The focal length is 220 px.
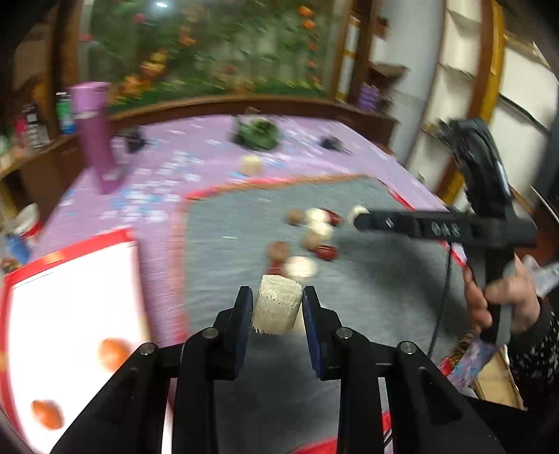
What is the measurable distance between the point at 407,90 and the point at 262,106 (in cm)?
122.2

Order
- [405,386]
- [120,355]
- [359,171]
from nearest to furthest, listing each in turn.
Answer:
[405,386] → [120,355] → [359,171]

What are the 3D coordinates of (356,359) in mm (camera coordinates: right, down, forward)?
(27, 41, 60)

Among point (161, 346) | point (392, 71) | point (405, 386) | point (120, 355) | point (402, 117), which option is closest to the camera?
point (405, 386)

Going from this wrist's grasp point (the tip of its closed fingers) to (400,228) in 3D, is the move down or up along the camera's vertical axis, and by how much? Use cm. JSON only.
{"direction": "up", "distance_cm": 4.1}

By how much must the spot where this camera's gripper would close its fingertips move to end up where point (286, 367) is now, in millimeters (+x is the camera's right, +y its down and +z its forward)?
(8, 77, 32)

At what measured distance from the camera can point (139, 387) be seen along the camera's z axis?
44 millimetres

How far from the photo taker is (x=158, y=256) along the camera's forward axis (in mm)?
235

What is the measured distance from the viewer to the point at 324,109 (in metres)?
1.365

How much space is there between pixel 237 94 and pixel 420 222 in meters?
1.427

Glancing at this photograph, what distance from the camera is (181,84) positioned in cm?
101.5

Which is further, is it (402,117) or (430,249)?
(402,117)

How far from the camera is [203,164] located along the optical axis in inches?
16.00

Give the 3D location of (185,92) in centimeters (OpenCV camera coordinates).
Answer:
(-58.2, -92.1, 105.5)

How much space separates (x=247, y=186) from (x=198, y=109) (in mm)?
1134

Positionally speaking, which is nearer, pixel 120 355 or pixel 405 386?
pixel 405 386

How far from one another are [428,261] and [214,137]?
56.5cm

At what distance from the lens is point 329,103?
4.378 ft

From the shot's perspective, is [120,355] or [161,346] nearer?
[120,355]

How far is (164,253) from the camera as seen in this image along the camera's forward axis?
240 millimetres

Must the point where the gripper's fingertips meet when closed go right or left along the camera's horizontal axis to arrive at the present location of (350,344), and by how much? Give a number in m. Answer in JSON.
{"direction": "right", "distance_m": 0.027}

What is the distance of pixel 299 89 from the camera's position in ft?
4.177

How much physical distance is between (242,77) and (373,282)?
1.448 meters

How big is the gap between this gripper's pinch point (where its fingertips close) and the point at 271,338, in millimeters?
77

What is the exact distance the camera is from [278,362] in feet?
0.541

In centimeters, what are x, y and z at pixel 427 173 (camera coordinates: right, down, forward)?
(109.6, -46.5, 125.1)

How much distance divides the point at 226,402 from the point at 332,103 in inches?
67.41
